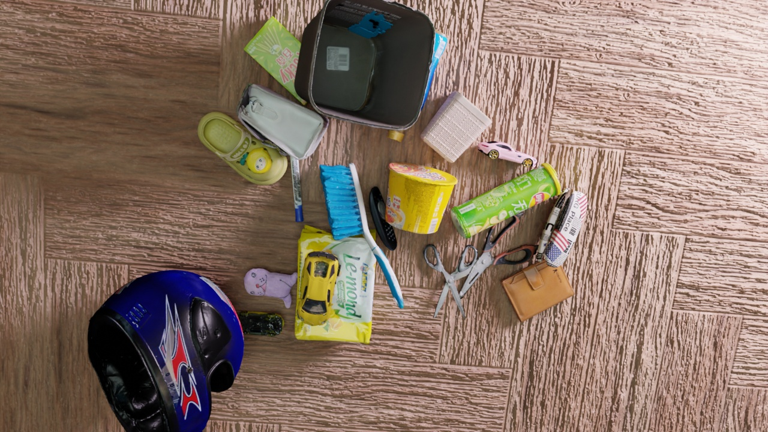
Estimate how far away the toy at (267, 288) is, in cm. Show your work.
Opposite edges: (243, 278), (291, 289)
True size ≈ 10.0 cm
Apparent size = √((291 - 243)² + (289 - 278)²) = 49 px
Focal length ≈ 550 px
Depth = focal length × true size / apparent size = 550 × 10.0 / 49 = 112.2 cm
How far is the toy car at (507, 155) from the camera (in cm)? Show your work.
Opposite edges: (477, 145), (537, 160)
True size ≈ 12.4 cm
Apparent size = √((537 - 477)² + (160 - 145)²) = 62 px
Depth = focal length × true size / apparent size = 550 × 12.4 / 62 = 110.0 cm
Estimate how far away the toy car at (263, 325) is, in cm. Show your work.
Opposite edges: (239, 319), (284, 322)
True size ≈ 9.4 cm
Apparent size = √((284 - 239)² + (322 - 319)²) = 45 px
Depth = focal length × true size / apparent size = 550 × 9.4 / 45 = 114.9 cm
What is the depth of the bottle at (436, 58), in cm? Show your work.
Opposite edges: (445, 36), (395, 140)
True size ≈ 22.5 cm
Apparent size = √((445 - 395)² + (140 - 36)²) = 115 px
Depth = focal length × true size / apparent size = 550 × 22.5 / 115 = 107.6 cm
